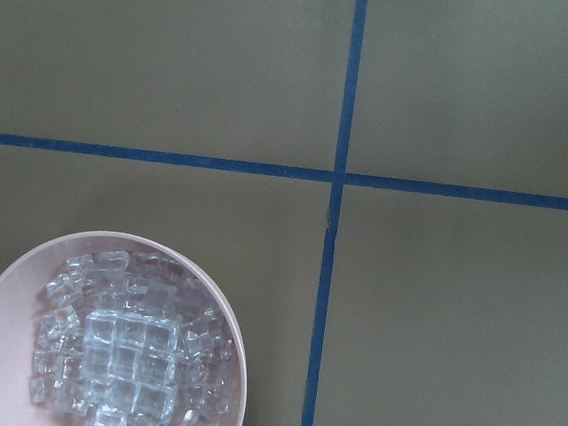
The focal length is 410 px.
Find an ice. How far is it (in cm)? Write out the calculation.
Location: (154, 401)
Endpoints: (136, 401), (175, 403)
Size in the image = sqrt((175 - 136)^2 + (403 - 401)^2) = 39 px
True size: about 3.0 cm
Depth = focal length * true size / size in the image = 410 * 3.0 / 39 = 31.5 cm
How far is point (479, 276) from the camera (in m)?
0.351
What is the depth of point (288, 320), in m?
0.364
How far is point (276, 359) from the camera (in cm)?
36.4
